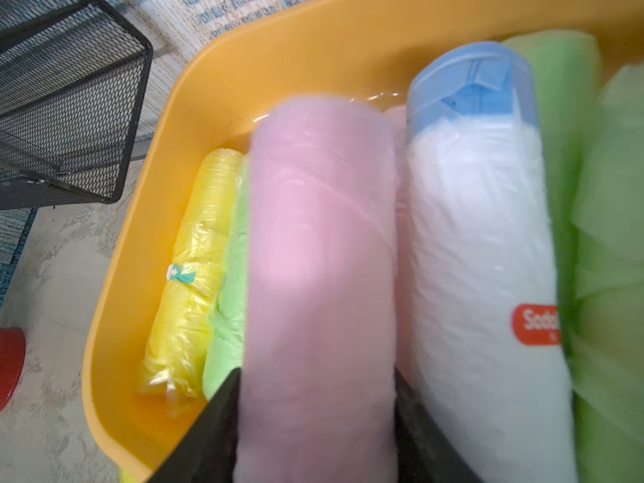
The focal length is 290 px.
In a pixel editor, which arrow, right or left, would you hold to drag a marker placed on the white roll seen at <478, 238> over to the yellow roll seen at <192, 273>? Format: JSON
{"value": "left"}

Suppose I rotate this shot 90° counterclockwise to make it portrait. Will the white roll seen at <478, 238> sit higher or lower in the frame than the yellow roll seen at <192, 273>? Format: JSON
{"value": "higher"}

